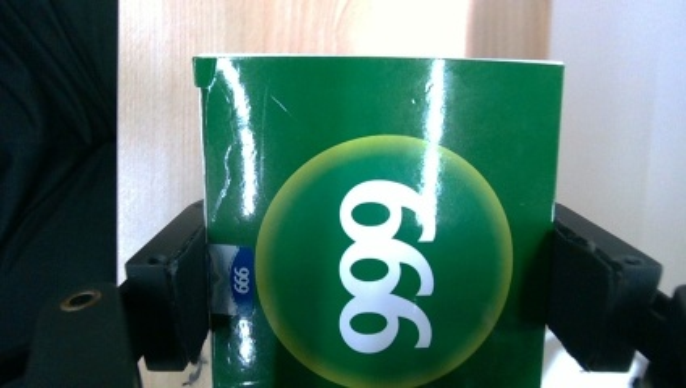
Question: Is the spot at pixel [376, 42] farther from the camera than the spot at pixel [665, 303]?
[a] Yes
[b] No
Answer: [a] Yes

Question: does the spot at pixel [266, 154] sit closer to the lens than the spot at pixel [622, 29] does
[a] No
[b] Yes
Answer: [b] Yes

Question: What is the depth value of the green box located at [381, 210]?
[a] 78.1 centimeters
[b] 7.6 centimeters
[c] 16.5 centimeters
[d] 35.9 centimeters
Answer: [b] 7.6 centimeters

